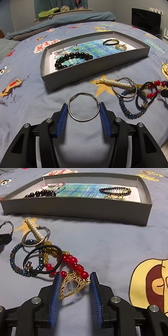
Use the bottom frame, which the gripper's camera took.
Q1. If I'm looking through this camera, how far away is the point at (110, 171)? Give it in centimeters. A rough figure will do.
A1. ~44 centimeters

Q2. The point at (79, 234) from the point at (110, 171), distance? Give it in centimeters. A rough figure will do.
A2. ~43 centimeters

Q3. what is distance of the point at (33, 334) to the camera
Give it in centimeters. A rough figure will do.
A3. ~5 centimeters

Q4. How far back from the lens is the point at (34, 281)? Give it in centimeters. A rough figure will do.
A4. ~14 centimeters

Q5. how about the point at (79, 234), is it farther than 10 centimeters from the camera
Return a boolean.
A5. True

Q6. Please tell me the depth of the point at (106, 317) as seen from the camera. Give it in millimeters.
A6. ~65 millimeters

